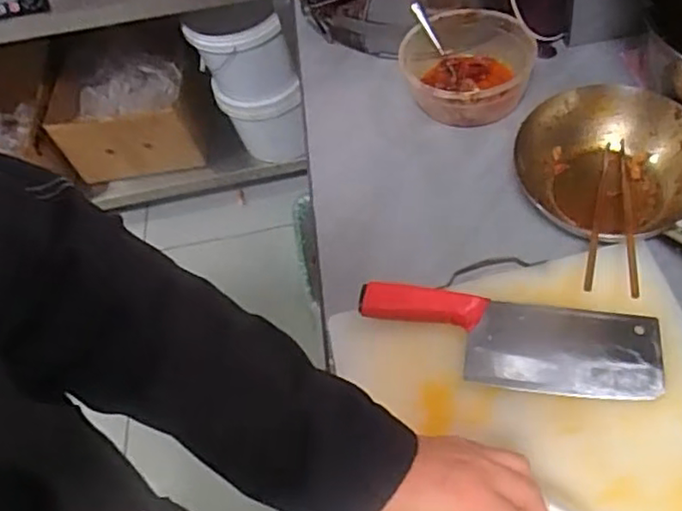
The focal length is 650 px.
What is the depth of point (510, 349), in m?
0.642
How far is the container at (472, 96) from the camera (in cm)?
88.6
